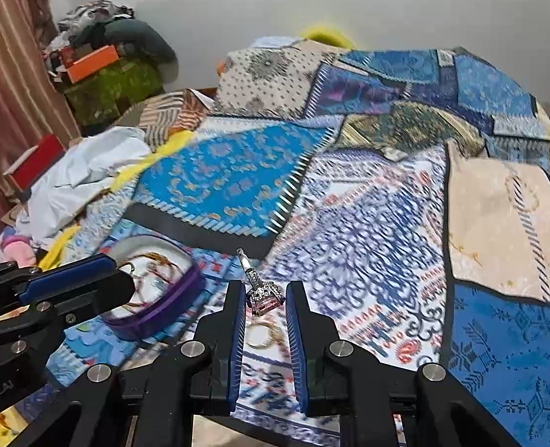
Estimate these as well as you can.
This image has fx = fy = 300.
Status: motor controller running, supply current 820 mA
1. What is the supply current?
The supply current is 820 mA.
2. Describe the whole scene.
A black gripper with blue-edged fingers is over a bed covered in a colorful patchwork spread, with a piece of silver jewelry between its fingers. A round purple-rimmed dish with thin bands inside sits to the left. Behind it are a white cloth, a pile of assorted items and a plain pale wall.
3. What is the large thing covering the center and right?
A patchwork bedspread
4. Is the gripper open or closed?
Partly open
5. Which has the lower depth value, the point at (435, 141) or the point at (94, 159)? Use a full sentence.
Checking the point at (435, 141) against the point at (94, 159), the one with less depth is the point at (435, 141).
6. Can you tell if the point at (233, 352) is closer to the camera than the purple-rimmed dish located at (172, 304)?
Yes
